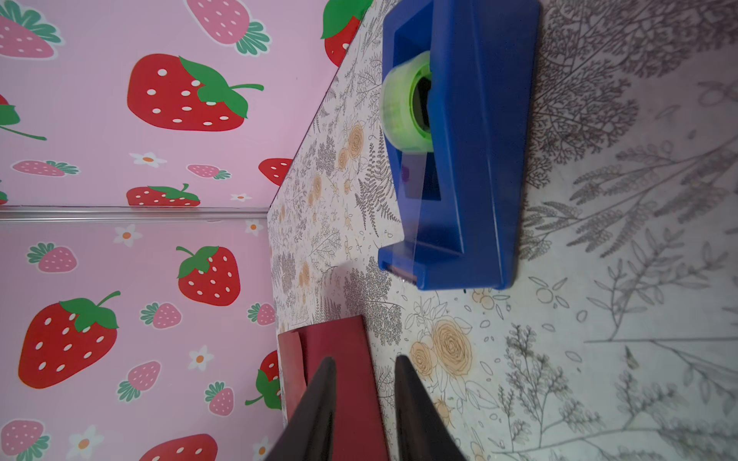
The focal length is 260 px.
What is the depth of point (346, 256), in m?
0.360
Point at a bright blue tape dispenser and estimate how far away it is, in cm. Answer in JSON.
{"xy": [459, 47], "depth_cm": 11.5}
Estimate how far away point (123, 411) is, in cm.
64.8
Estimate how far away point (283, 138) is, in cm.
56.5
